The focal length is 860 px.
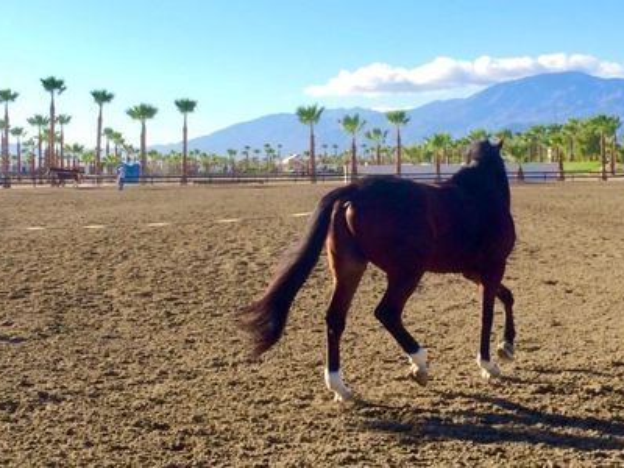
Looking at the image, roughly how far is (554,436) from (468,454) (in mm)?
733

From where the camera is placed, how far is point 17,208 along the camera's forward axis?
34017 mm

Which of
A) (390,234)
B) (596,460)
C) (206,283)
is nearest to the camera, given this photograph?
(596,460)

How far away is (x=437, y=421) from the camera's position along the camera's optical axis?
608 cm

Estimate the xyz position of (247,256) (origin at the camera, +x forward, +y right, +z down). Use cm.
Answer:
(1587, -118, 41)

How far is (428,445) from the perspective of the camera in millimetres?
5539

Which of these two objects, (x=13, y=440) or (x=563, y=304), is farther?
(x=563, y=304)

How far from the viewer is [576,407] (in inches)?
248

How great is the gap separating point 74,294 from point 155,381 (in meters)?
5.03

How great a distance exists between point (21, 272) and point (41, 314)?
3.98 meters

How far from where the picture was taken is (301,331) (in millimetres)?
9425

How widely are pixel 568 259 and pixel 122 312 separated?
8136mm

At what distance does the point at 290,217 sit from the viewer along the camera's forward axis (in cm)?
2550

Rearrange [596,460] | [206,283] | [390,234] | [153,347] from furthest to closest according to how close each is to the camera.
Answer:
[206,283], [153,347], [390,234], [596,460]

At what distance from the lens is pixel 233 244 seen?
706 inches

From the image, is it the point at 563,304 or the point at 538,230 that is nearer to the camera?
the point at 563,304

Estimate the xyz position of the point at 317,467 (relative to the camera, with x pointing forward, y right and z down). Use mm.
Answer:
(5154, 33, 1390)

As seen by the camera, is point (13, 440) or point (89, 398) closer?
point (13, 440)

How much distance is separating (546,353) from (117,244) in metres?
12.0

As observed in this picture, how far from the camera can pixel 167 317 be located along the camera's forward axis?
10.2 meters

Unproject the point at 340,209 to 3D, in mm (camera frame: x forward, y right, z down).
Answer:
(6759, 227, -189)

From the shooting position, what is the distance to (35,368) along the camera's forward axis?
7.79 meters

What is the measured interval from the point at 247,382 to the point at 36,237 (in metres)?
14.0
